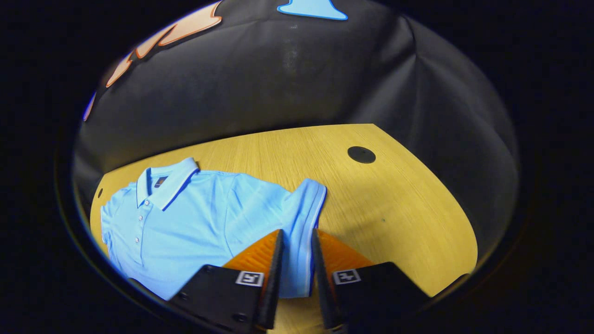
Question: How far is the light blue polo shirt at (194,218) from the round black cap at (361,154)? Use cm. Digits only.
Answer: 29.2

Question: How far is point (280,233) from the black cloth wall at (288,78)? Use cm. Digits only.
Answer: 30.4

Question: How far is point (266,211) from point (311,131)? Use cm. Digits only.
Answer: 22.2

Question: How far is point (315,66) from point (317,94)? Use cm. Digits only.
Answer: 8.0

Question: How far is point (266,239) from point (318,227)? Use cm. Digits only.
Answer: 6.4

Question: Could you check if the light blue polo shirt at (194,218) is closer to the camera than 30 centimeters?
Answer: yes

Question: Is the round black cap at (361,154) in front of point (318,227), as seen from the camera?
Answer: no

